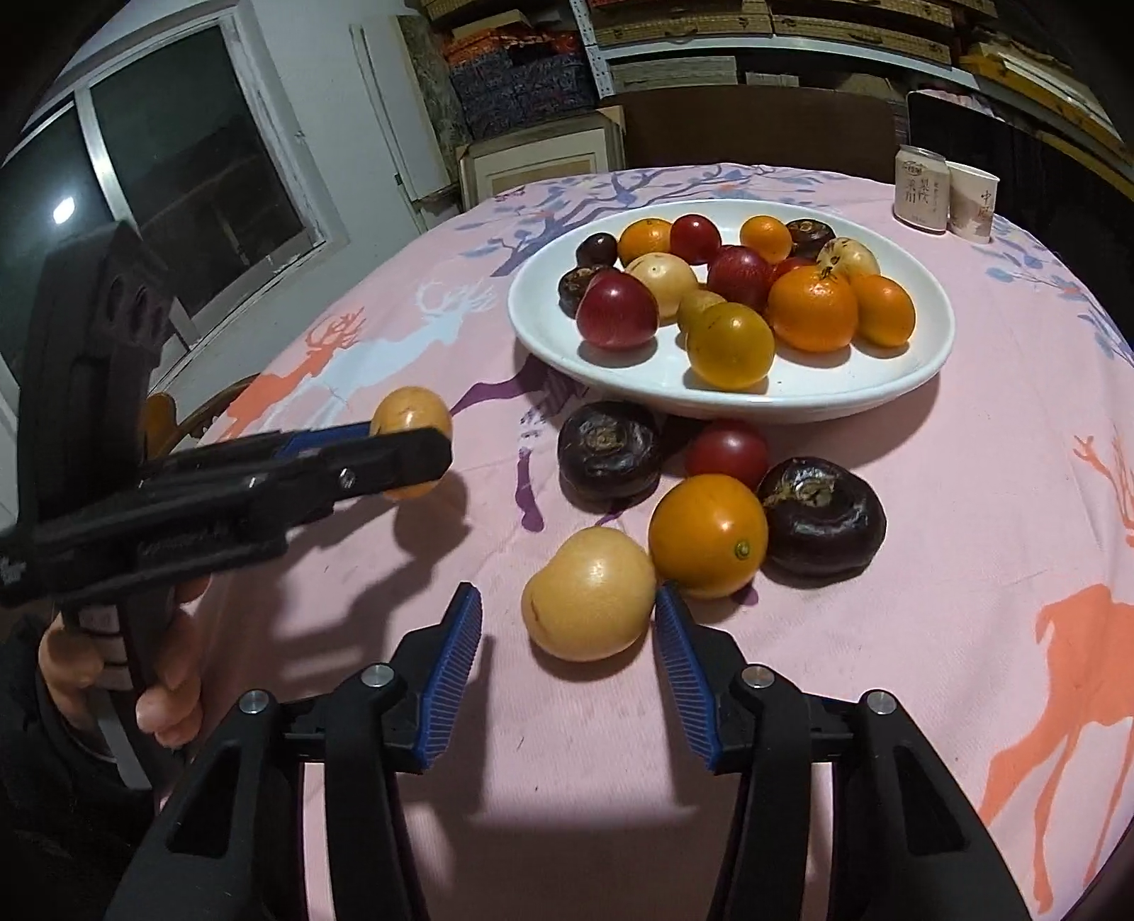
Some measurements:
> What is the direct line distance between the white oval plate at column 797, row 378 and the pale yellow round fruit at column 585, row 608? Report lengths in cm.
Approximately 14.3 cm
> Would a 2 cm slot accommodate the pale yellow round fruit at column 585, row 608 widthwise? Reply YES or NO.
NO
